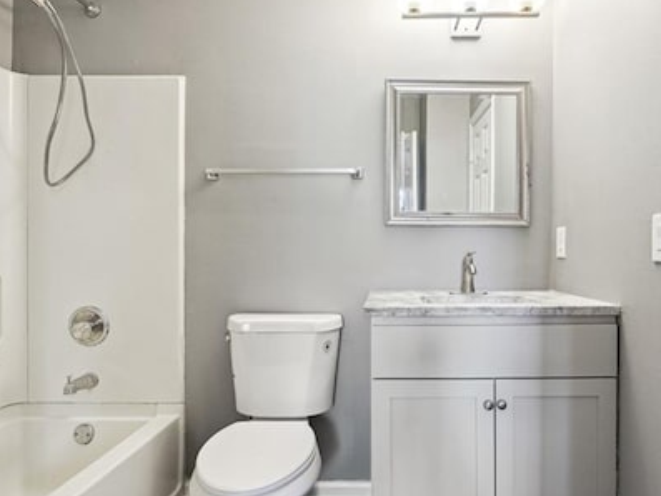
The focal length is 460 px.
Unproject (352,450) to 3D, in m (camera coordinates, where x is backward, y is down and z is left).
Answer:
(-1.88, 0.83, -0.10)

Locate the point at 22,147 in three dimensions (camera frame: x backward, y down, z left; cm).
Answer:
(-202, -40, 119)

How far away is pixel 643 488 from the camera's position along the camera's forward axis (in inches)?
43.4

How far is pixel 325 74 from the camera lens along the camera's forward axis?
1.91 metres

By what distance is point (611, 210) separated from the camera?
128 centimetres

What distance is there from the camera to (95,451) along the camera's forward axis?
1.93 meters

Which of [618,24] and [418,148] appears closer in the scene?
[618,24]

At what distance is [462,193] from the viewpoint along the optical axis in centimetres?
181

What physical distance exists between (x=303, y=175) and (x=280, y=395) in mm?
859

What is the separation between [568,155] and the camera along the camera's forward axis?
1628 millimetres

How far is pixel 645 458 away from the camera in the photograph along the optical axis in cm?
110

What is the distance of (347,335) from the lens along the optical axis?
6.16ft

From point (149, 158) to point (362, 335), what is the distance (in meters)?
1.11

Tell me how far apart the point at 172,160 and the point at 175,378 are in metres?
0.88

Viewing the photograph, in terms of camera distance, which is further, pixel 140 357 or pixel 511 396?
pixel 140 357

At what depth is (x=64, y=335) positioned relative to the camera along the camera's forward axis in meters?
2.01

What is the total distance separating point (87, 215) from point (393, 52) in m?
1.40

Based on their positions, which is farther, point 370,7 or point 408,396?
point 370,7

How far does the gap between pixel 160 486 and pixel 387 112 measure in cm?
167

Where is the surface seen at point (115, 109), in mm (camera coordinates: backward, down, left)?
(-1992, -554, 837)

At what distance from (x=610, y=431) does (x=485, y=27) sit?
156 cm
